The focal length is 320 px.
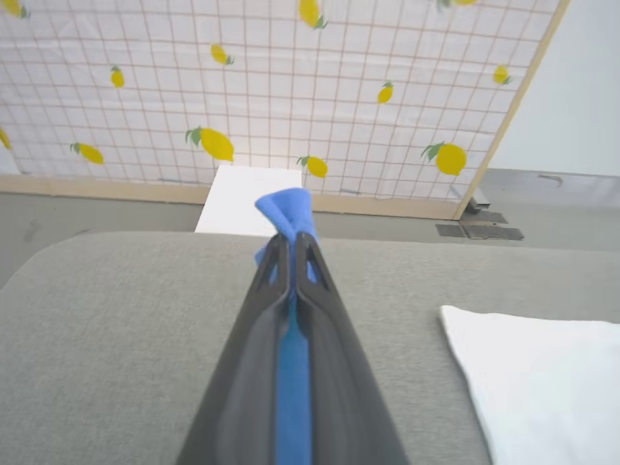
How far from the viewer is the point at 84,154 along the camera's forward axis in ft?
2.493

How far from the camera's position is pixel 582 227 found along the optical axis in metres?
0.993

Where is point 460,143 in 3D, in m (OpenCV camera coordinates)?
(0.361, -0.215, 0.778)

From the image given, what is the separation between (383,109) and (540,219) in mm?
650

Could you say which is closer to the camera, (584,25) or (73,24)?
(73,24)

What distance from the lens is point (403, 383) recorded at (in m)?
0.238

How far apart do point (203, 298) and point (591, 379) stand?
31.6cm

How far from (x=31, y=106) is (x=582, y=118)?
1.451 meters

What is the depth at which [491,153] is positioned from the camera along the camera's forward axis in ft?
2.629

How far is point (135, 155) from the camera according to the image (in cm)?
76.8

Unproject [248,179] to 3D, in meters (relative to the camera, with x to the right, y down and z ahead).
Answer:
(-0.153, -0.133, 0.772)

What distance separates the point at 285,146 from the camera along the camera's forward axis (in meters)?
0.768

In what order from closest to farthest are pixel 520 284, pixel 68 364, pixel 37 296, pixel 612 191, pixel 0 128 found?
pixel 68 364
pixel 37 296
pixel 520 284
pixel 0 128
pixel 612 191

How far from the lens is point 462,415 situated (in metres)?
0.226

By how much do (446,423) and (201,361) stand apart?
0.581ft

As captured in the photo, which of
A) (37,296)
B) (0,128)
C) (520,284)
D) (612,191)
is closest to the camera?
(37,296)

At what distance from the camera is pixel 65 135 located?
0.718m

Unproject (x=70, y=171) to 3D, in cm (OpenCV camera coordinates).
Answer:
(-65.5, -16.7, 79.2)

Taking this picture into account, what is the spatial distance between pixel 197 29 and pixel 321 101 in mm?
288

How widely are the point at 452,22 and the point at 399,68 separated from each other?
117mm

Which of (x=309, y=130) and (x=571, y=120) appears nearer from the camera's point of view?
(x=309, y=130)

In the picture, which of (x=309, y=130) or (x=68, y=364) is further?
(x=309, y=130)

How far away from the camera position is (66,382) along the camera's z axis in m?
0.215
